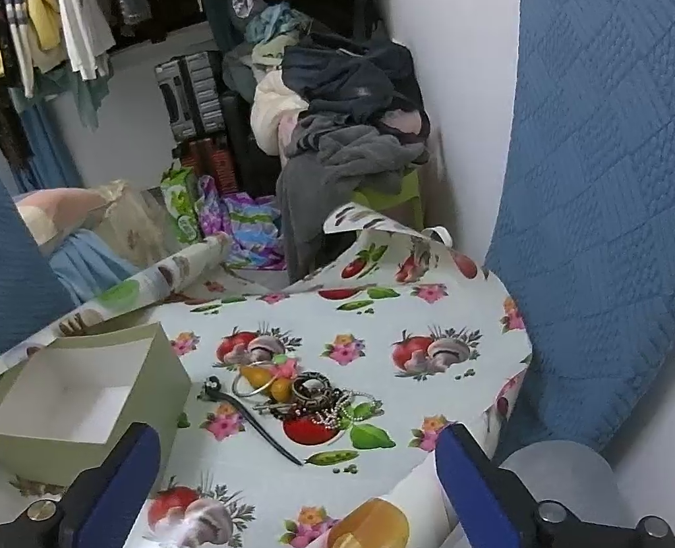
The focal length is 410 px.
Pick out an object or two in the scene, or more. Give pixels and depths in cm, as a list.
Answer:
- box (167, 367): 43.8 cm

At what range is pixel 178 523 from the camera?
333 millimetres

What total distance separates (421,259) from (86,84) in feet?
5.943

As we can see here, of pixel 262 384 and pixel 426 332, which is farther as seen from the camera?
pixel 426 332

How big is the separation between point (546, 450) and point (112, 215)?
98.3 centimetres

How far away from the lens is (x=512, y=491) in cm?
7.5

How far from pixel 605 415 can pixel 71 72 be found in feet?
7.163

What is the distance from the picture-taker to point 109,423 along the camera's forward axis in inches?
17.80

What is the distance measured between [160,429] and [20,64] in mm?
1492

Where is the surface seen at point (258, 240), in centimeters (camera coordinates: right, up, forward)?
(-29.1, 12.6, 149.4)

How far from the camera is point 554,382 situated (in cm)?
39.0

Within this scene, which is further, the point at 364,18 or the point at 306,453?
the point at 364,18

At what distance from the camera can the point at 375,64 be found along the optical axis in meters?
1.120

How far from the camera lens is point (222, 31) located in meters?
1.781

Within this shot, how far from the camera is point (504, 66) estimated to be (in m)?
0.573

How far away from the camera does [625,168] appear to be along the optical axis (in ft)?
0.900

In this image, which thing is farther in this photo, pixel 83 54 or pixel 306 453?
pixel 83 54

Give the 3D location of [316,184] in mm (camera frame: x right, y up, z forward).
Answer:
(-46, 204, 910)
